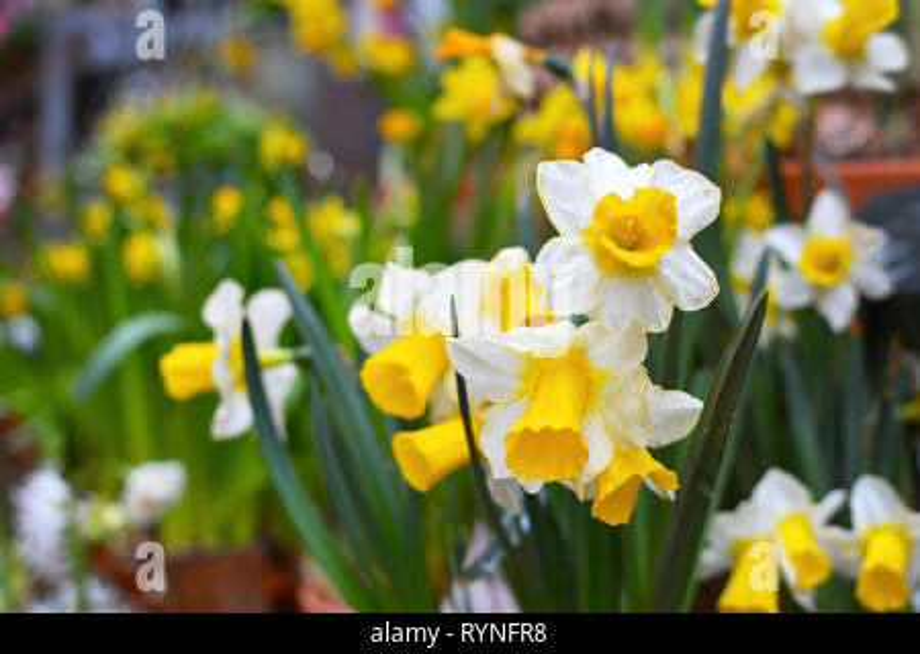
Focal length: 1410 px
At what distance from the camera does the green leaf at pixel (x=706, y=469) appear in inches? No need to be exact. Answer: 19 in
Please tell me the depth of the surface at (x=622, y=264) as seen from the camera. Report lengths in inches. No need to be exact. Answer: 17 in
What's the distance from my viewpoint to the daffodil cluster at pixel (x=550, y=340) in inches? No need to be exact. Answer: 18 in
